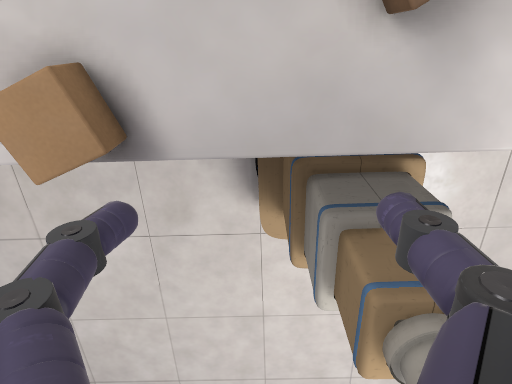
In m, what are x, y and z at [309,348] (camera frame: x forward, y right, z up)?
(1.748, 0.292, -0.856)

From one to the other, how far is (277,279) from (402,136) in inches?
50.06

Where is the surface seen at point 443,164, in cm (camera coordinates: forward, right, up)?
(128.7, 75.4, 11.1)

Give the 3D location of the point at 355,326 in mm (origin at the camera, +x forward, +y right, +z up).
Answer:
(539, 168, -227)

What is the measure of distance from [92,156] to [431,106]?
363 millimetres

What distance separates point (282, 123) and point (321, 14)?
0.114 metres

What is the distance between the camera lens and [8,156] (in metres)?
0.380

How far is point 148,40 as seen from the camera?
0.326 metres

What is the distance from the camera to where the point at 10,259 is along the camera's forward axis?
1.495 meters

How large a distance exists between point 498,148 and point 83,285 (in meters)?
0.444

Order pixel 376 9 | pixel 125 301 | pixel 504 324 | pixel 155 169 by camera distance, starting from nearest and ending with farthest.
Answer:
pixel 504 324
pixel 376 9
pixel 155 169
pixel 125 301

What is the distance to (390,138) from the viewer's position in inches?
14.57

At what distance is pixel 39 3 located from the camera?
1.026 ft

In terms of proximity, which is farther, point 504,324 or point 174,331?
point 174,331

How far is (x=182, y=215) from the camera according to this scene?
1.391 m

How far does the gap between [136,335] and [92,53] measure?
67.54 inches

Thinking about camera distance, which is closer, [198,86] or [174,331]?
[198,86]

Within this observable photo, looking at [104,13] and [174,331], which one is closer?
[104,13]

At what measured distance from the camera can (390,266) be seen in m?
0.519

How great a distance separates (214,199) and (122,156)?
98.0 centimetres

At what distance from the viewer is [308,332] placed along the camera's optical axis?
5.563ft

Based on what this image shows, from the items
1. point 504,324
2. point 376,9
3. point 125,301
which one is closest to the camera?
point 504,324

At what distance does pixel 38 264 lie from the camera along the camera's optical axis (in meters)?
0.094
